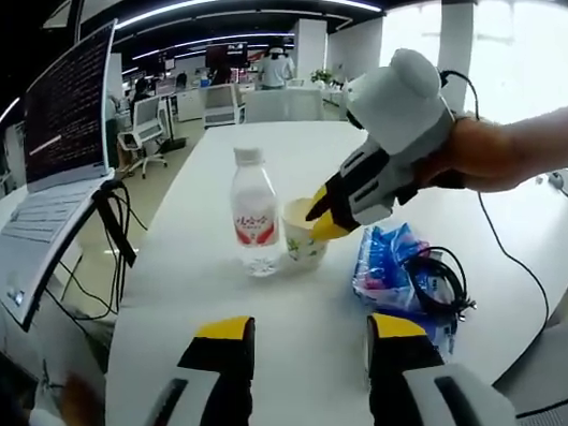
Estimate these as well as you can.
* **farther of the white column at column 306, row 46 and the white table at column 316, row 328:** The white column.
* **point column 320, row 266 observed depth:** 0.316 m.
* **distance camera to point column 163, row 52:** 2.483 m.
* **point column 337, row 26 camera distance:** 4.591 m.
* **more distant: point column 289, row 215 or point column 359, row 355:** Point column 289, row 215.
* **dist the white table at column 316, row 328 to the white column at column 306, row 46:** 6.109 m.
